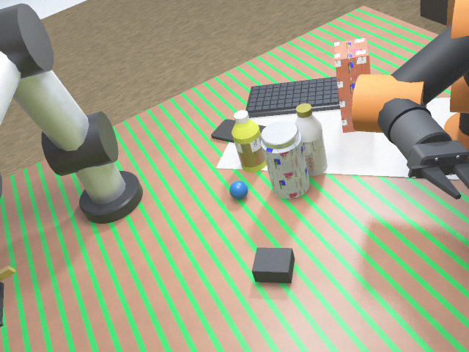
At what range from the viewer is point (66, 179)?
48.41 inches

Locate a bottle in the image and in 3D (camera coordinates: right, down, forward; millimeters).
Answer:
(248,142), at (29, -70, 1020)

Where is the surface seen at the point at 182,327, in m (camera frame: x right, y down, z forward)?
(-0.088, 0.259, 0.826)

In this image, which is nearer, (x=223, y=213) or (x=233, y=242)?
(x=233, y=242)

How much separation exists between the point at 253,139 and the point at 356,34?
61.3cm

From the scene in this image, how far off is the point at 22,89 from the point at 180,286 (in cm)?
43.9

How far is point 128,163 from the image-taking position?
3.985 ft

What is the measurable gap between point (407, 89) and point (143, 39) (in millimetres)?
3364

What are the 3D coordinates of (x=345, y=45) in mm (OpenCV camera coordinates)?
(233, -274, 1013)

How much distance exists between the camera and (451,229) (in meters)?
0.844

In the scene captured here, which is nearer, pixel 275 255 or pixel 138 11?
pixel 275 255

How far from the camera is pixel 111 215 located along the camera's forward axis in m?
1.050

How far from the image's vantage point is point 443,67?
2.492 ft

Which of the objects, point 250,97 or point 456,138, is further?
point 250,97

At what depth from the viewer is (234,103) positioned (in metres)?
1.306

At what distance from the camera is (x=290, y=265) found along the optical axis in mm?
837

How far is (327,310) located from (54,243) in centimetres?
61.8

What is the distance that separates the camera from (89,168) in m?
0.999

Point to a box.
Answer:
(273, 265)
